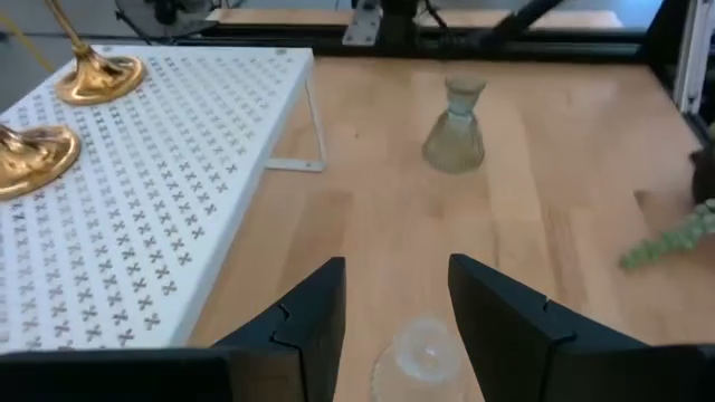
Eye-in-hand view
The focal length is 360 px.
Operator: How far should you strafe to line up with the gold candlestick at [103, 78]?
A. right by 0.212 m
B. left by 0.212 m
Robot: B
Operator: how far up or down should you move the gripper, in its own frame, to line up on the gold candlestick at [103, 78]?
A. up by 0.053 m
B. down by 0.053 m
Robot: A
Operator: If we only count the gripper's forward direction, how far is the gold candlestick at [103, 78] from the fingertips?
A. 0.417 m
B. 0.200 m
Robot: B
